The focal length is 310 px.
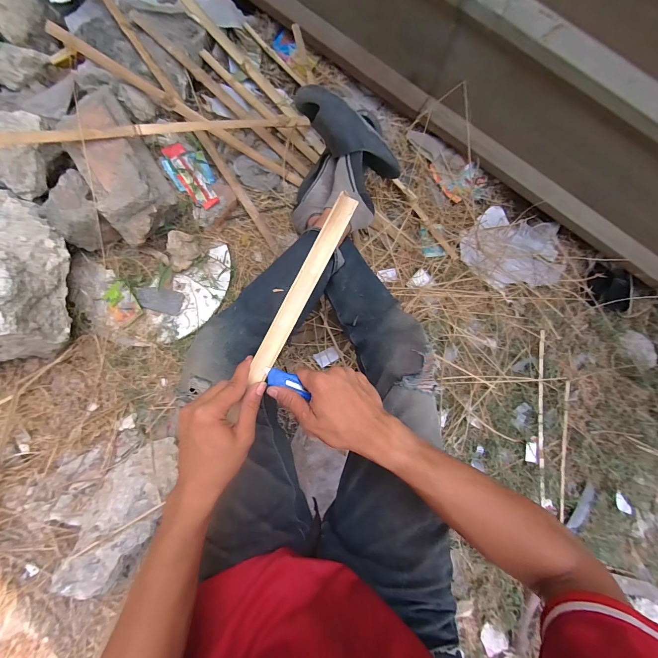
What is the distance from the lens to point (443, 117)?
2.732 feet

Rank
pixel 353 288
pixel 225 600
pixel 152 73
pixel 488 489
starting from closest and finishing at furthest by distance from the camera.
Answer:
pixel 488 489, pixel 225 600, pixel 353 288, pixel 152 73

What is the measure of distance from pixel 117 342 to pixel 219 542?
0.541 meters

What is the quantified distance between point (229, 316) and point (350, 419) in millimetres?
275

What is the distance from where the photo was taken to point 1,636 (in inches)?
23.76

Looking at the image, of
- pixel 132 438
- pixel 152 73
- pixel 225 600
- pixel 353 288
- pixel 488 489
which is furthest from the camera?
pixel 152 73

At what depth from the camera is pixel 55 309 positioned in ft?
2.090

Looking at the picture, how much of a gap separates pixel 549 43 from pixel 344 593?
0.983 metres

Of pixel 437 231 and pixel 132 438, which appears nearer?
pixel 132 438

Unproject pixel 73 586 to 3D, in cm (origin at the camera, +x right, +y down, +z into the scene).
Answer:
(-46.1, 46.4, 55.6)

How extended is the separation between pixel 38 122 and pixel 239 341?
684 millimetres

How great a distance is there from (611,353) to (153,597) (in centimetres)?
107.9

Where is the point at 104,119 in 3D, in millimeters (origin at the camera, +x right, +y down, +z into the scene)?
(-487, -454, 669)

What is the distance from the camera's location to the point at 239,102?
0.852 meters

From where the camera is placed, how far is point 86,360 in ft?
2.369

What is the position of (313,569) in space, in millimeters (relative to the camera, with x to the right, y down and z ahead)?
(-20, 302, 388)

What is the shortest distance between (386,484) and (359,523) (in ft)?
0.228

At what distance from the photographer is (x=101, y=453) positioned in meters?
0.695

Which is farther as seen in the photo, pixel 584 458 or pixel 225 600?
pixel 584 458

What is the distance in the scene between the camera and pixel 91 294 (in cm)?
75.4

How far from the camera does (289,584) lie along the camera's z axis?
38.2 cm

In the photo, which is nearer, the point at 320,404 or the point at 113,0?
the point at 320,404

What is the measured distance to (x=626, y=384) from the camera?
80.1 cm
